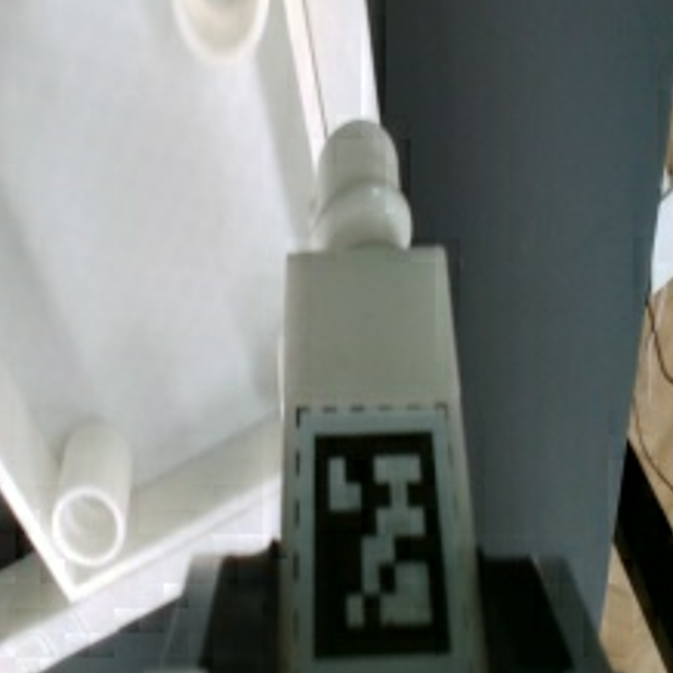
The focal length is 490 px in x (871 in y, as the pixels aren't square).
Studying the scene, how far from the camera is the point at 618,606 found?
1622mm

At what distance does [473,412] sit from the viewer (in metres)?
0.297

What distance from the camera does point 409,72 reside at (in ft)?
0.703

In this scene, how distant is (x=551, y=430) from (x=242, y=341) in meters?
0.202

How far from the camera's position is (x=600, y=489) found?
349 mm

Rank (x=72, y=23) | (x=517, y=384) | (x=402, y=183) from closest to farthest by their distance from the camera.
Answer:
(x=72, y=23) → (x=402, y=183) → (x=517, y=384)

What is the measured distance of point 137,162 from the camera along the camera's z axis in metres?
0.207

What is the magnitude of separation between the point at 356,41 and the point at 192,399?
138 millimetres

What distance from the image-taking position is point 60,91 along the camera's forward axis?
7.57 inches

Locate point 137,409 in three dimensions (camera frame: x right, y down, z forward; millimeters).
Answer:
(-102, 21, 252)

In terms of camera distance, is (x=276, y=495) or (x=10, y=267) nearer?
(x=10, y=267)

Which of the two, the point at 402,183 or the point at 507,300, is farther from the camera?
the point at 507,300

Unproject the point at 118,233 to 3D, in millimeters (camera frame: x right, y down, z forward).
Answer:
(-96, -26, 217)

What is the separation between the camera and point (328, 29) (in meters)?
0.174

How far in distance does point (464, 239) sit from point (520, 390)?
0.265ft

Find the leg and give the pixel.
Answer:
(375, 393)

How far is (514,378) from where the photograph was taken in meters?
0.293

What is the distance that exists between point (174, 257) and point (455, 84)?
0.445ft
